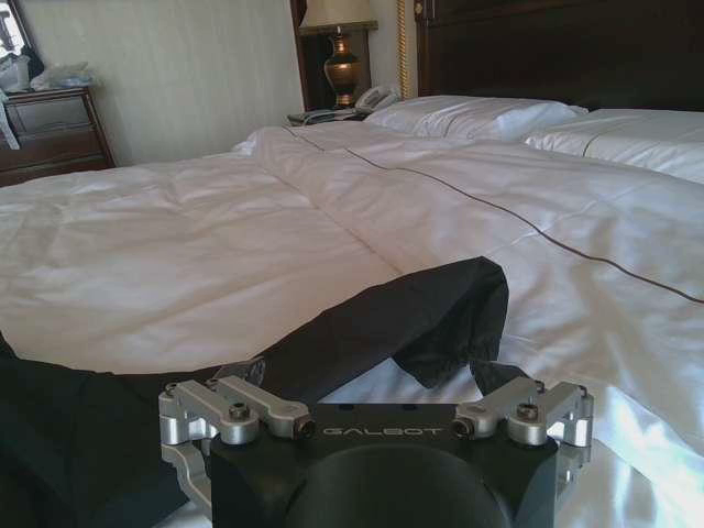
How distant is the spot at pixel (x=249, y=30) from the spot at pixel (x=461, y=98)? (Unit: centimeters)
231 cm.
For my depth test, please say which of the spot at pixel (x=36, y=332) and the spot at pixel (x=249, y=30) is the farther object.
The spot at pixel (x=249, y=30).
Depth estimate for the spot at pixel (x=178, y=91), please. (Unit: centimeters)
328 cm.
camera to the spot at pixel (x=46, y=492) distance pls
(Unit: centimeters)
32 cm.
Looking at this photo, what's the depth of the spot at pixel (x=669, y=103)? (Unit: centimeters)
122 cm.
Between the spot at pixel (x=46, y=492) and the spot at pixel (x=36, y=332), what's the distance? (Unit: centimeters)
35 cm.
